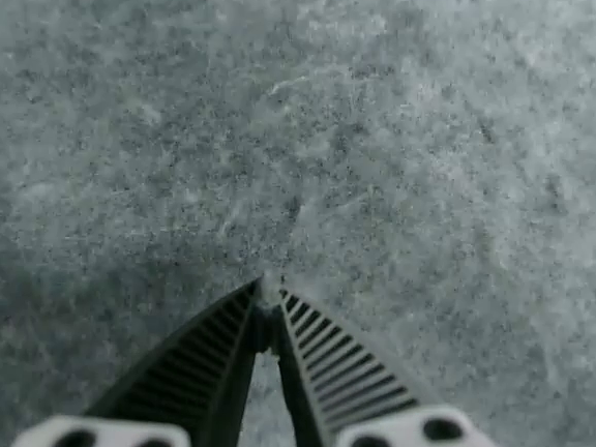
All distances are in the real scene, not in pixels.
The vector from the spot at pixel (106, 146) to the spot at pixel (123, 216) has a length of 29 mm.
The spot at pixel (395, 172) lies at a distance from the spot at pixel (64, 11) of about 148 mm.
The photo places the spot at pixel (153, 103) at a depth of 179 mm.
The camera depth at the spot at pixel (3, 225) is 166 mm.
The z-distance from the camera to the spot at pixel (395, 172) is 176 mm.
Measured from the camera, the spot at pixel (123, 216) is 168 mm away.
